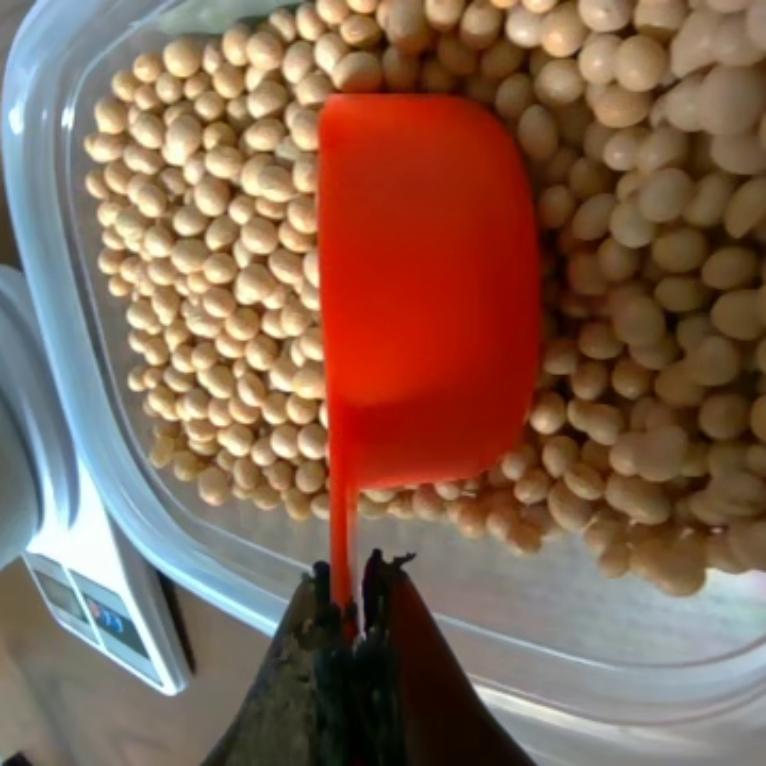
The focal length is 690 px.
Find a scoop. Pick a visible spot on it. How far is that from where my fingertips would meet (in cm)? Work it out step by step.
Where the fingertips would meet: at (334, 632), depth: about 9.5 cm
Scoop: at (430, 275), depth: about 9.2 cm
Ahead = object depth - fingertip depth = 9.2 - 9.5 = -0.3 cm
Right of the fingertips: about 1.3 cm
Down from the fingertips: about -4.9 cm
Distance = sqrt(ahead^2 + right^2 + down^2) = sqrt((-0.3)^2 + 1.3^2 + (-4.9)^2) = 5.1 cm
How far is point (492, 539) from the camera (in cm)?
11.5
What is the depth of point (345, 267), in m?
0.092
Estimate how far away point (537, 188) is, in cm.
9.7
